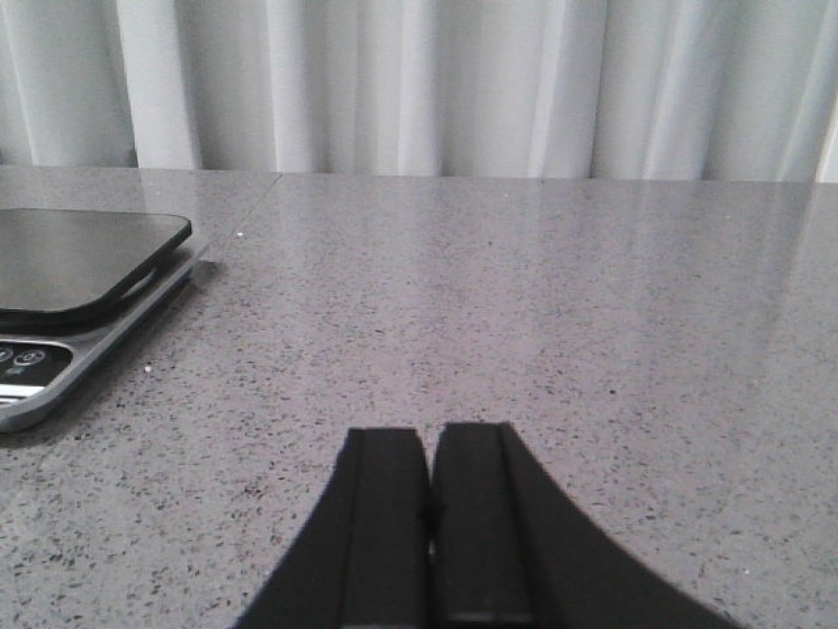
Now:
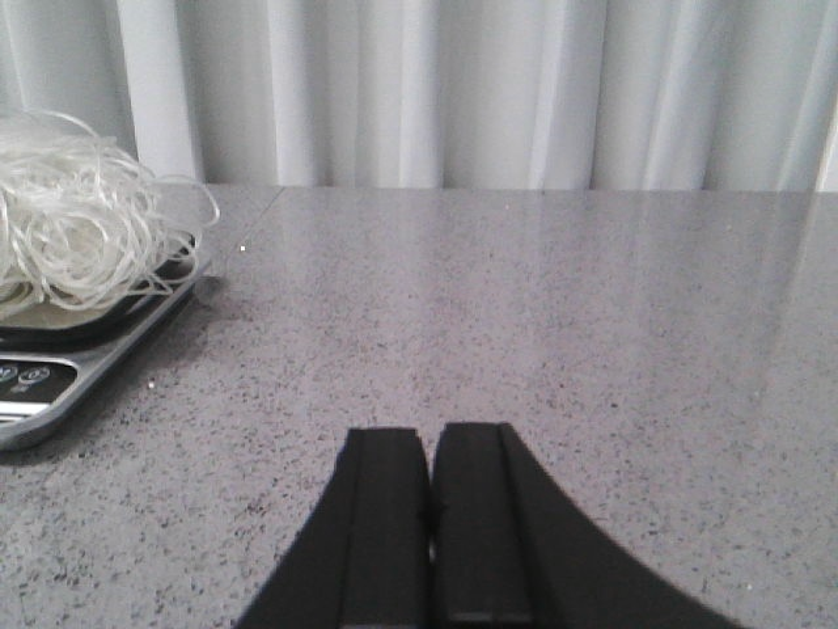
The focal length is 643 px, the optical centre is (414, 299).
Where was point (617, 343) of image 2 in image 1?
[616, 331]
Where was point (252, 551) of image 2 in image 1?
[248, 533]
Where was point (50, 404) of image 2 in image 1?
[45, 386]
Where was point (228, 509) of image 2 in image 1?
[225, 491]
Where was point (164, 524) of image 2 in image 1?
[160, 506]
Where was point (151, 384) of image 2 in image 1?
[147, 368]
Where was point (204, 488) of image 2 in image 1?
[201, 471]
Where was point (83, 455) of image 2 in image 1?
[78, 437]
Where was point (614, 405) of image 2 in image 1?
[613, 392]
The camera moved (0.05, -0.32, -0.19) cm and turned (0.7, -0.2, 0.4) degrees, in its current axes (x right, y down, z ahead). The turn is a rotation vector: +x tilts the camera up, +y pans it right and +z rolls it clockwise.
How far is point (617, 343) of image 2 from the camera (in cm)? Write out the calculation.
Same point in image 1: (616, 331)
Lens distortion: small
Without the rotation = (616, 331) rotated by (-0.7, 0.2, -0.4) degrees = (619, 337)
Disparity in y = 337 - 343 = -6 px, too small to triangulate
Depth ≈ 36.6 cm
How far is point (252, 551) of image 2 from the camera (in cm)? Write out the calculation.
Same point in image 1: (248, 533)
Lens distortion: small
Without the rotation = (248, 533) rotated by (-0.7, 0.2, -0.4) degrees = (251, 543)
Disparity in y = 543 - 551 = -8 px, too small to triangulate
Depth ≈ 22.3 cm
